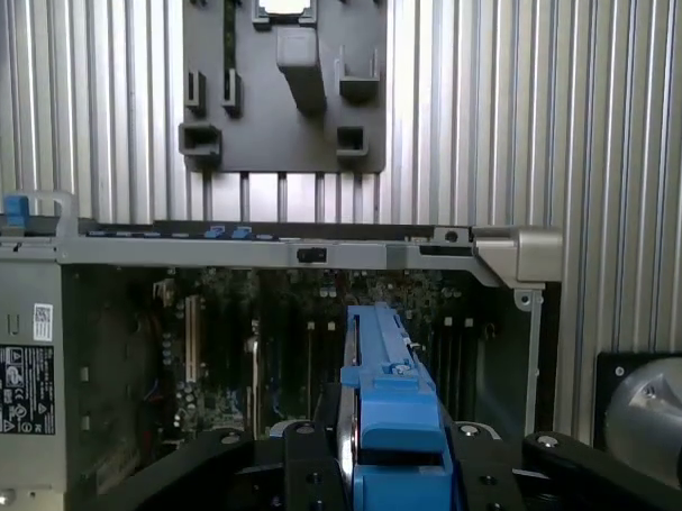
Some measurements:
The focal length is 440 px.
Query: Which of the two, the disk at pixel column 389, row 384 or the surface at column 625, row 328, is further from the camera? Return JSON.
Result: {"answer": "surface at column 625, row 328"}
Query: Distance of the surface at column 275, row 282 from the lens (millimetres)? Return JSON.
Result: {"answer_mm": 449}
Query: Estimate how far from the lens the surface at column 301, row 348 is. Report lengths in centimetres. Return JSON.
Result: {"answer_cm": 45.1}
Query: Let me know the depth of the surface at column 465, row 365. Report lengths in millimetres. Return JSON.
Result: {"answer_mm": 452}
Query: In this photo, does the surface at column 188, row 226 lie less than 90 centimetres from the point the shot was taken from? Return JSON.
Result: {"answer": true}
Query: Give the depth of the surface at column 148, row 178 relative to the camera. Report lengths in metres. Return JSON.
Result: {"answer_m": 0.460}
